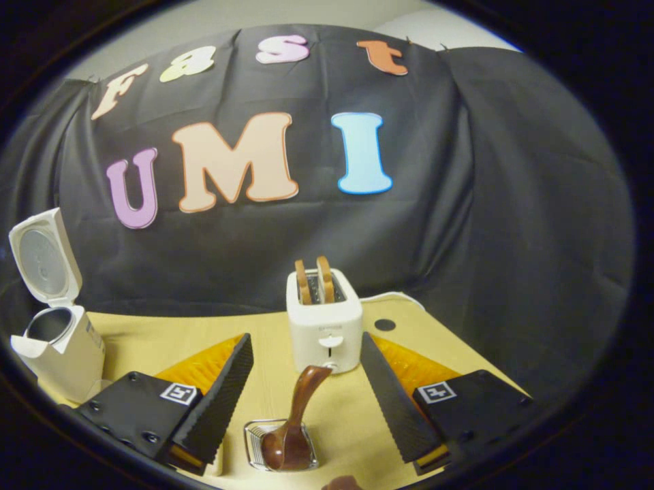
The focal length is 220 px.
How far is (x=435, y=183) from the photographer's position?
66.7 cm

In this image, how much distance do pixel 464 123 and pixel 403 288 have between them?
77.6 cm

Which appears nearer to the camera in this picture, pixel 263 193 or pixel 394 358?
pixel 394 358

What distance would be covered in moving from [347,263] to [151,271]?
2.245ft

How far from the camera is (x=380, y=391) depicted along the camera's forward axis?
91 mm

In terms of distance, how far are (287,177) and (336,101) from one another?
1.142 ft

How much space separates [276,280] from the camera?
688mm

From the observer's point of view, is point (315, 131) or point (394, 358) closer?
point (394, 358)

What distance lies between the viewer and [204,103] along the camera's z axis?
49.9 cm

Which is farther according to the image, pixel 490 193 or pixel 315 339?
pixel 490 193

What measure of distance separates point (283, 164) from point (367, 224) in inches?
12.87

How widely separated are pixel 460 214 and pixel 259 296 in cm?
78.1

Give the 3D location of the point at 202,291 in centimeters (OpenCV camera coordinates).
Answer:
(-42.1, 18.0, 65.2)

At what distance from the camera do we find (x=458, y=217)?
693 millimetres

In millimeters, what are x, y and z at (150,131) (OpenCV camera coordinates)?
(-597, -456, 475)

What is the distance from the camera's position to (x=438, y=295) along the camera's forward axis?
2.445 feet

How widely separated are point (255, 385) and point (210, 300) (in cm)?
44.8

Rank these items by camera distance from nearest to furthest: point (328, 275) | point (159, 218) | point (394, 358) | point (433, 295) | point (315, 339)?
point (394, 358) → point (315, 339) → point (328, 275) → point (159, 218) → point (433, 295)

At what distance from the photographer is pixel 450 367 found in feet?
1.079

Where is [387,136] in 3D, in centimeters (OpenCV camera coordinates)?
(20.7, -40.4, 62.8)

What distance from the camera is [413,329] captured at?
46.7cm

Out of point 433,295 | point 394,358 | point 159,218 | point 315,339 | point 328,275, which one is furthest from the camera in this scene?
point 433,295

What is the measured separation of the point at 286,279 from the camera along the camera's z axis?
692 mm
